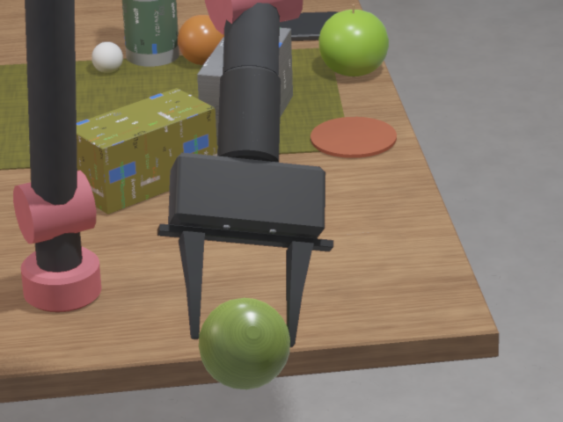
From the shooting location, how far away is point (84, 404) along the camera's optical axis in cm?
303.7

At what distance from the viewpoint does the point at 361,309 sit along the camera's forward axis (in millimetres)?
1754

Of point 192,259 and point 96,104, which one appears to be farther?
point 96,104

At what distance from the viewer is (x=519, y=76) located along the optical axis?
13.333ft

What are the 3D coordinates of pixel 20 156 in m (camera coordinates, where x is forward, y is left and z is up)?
(2.042, 0.271, 0.057)

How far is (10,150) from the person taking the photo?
2.054 meters

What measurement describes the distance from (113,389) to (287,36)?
0.550m

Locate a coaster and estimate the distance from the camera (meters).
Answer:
(353, 137), 2.048 meters

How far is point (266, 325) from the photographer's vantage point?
4.477ft

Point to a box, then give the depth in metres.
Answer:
(142, 146), 1.918 metres

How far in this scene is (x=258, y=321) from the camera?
4.474 ft

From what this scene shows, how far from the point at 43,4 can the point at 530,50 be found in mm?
2684

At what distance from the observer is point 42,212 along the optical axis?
1.719 meters

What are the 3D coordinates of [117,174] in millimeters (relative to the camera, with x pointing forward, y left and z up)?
(1911, 160, 36)

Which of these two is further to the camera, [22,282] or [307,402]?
[307,402]

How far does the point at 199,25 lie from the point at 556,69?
2005 mm

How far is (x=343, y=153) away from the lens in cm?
201.6

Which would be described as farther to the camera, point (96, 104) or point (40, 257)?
point (96, 104)

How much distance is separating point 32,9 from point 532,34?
275.8 cm
